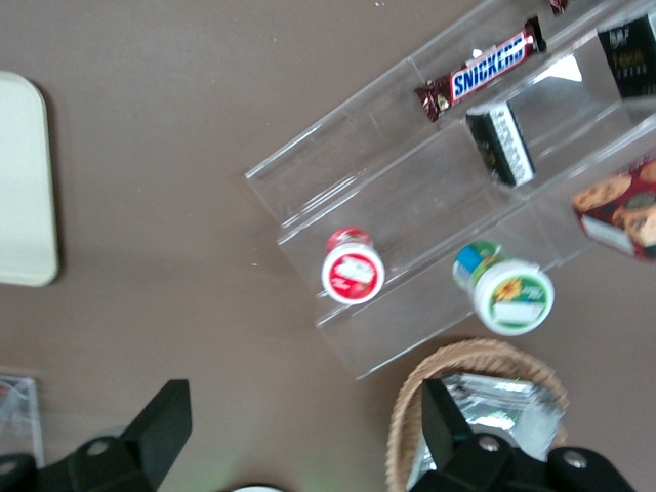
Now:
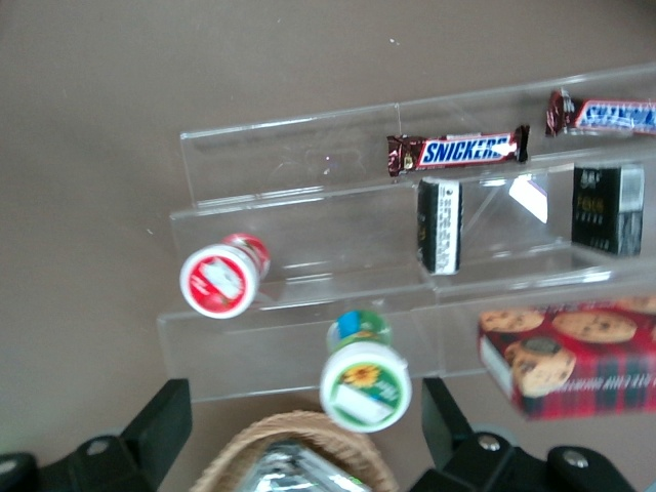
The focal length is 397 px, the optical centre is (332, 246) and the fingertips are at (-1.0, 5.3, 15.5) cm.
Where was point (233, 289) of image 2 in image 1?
[367, 274]
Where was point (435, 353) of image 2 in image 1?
[545, 248]
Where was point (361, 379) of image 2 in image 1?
[509, 293]
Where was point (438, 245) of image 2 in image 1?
[510, 161]
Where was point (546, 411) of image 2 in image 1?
out of view
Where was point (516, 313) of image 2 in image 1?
[603, 184]
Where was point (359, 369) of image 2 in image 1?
[504, 286]
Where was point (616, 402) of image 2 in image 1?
out of view
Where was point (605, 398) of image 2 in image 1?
out of view
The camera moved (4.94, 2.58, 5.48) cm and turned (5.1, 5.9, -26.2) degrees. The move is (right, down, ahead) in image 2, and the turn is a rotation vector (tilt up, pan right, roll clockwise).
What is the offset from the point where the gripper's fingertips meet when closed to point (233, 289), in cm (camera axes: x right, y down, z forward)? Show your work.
Same point in image 1: (367, 274)
Lens distortion: small
Without the rotation = (367, 274) rotated by (-5.1, -5.9, 26.2) degrees = (303, 312)
Disparity in x = 303 - 233 = 70 px
Pixels from centre = 303 - 332 = -29 px
Depth = (focal length * move right - pixels from centre * move ahead) / disparity = (397 * 4.94 - (-29) * 5.48) / 70 = (1961.18 - (-158.92)) / 70 = 2120.1 / 70 = 30.3 cm
Right of the camera = (x - centre x) * depth / focal length = (233 - 332) * 30.3 / 397 = -7.6 cm
Down from the camera = (y - centre y) * depth / focal length = (289 - 246) * 30.3 / 397 = 3.3 cm
Offset = (right, down, depth) - fingertips = (-7.6, 3.3, 30.3) - (-1.0, 5.3, 15.5) = (-6.6, -2.0, 14.8) cm
Would closing now pinch that exact spot? no
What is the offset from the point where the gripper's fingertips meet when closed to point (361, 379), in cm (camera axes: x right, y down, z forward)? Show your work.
Same point in image 1: (509, 293)
Lens distortion: small
Without the rotation = (509, 293) rotated by (-5.1, -5.9, 26.2) degrees = (421, 390)
Disparity in x = 421 - 361 = 60 px
Pixels from centre = 421 - 332 = 89 px
Depth = (focal length * move right - pixels from centre * move ahead) / disparity = (397 * 4.94 - 89 * 5.48) / 60 = (1961.18 - 487.72) / 60 = 1473.46 / 60 = 24.6 cm
Right of the camera = (x - centre x) * depth / focal length = (361 - 332) * 24.6 / 397 = 1.8 cm
Down from the camera = (y - centre y) * depth / focal length = (379 - 246) * 24.6 / 397 = 8.2 cm
Offset = (right, down, depth) - fingertips = (1.8, 8.2, 24.6) - (-1.0, 5.3, 15.5) = (2.8, 2.9, 9.1) cm
Would closing now pinch that exact spot? no
